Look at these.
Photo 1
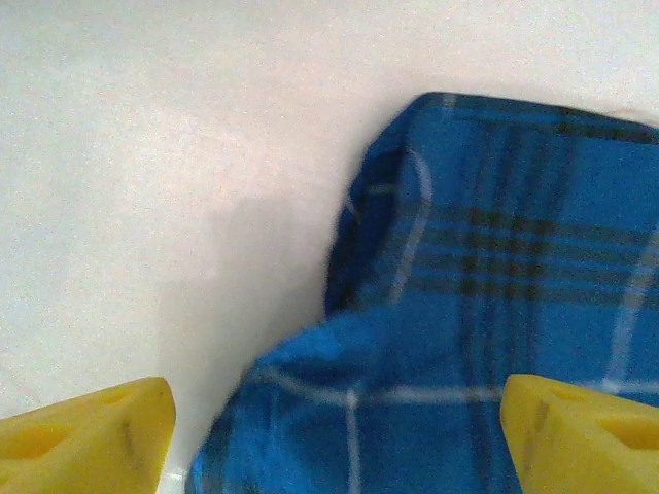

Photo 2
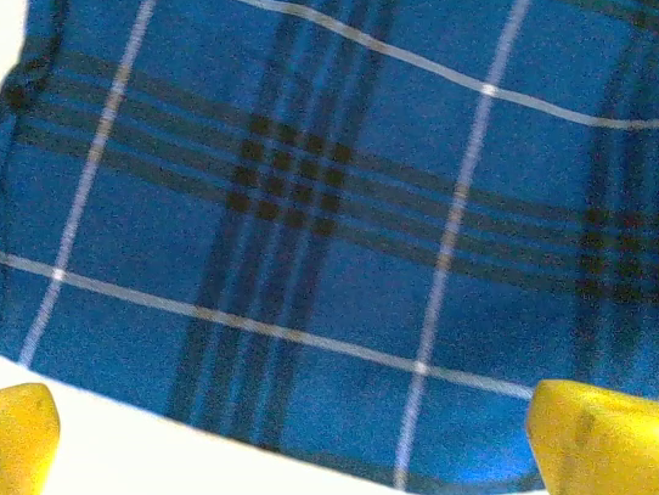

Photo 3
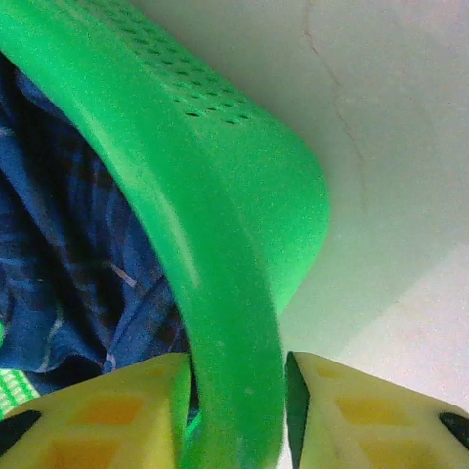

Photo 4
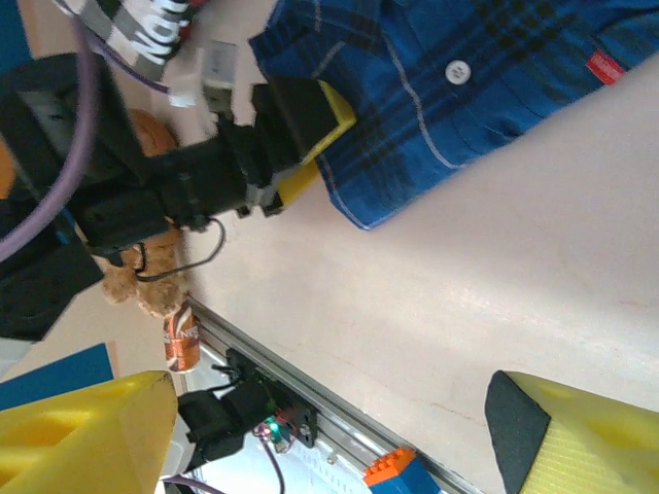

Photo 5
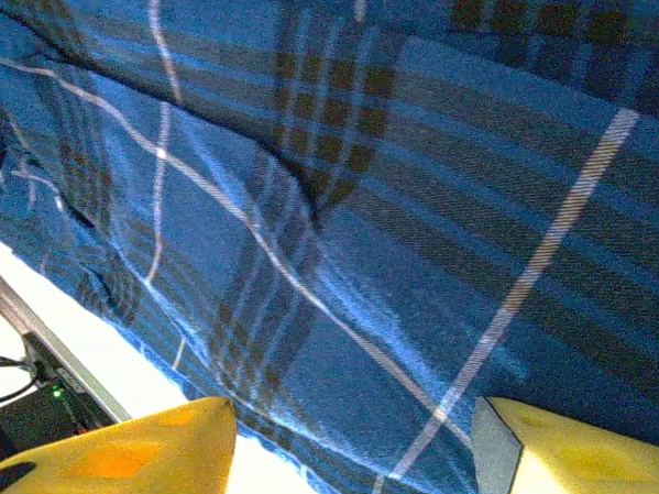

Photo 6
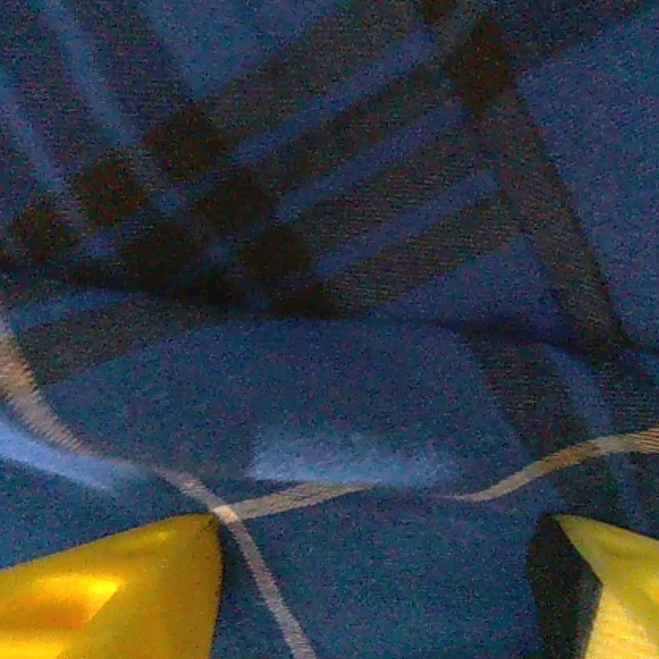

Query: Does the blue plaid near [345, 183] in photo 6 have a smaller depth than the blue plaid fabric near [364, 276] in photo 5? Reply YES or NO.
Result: YES
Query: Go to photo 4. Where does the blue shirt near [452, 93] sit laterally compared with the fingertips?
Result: right by 7.3 cm
